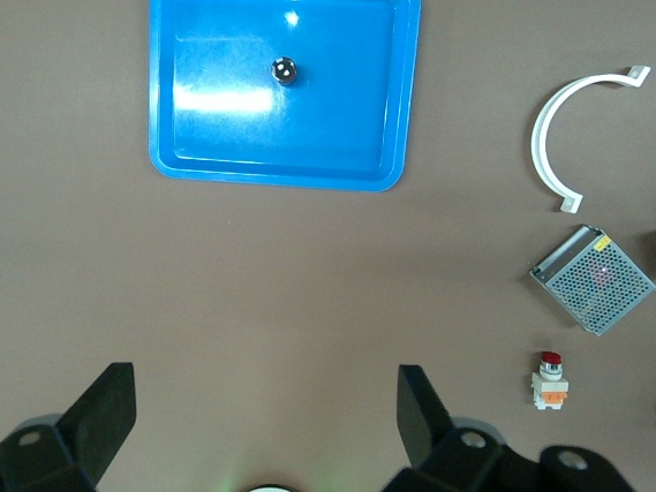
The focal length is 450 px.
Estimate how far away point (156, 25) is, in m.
0.553
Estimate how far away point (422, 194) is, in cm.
60.9
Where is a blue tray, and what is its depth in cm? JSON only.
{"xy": [227, 118], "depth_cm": 60.0}
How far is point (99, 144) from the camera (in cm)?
61.3
